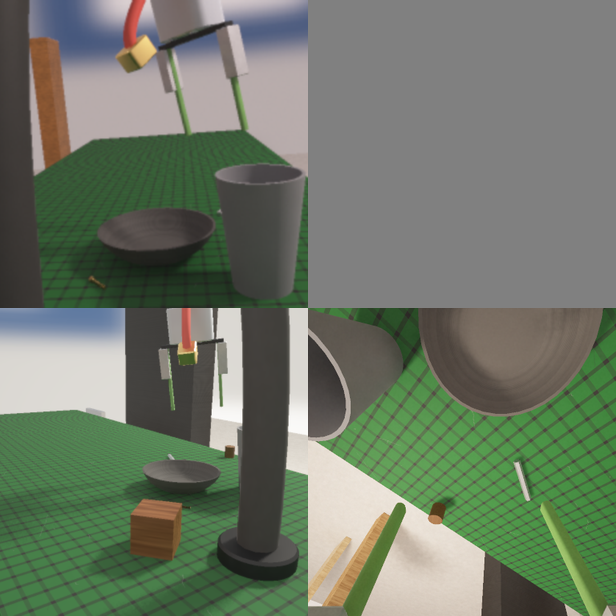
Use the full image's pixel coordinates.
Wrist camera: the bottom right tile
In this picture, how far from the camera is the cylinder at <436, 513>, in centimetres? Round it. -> 31
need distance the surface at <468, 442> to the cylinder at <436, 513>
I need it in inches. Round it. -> 5
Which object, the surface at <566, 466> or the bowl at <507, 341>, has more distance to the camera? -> surface at <566, 466>
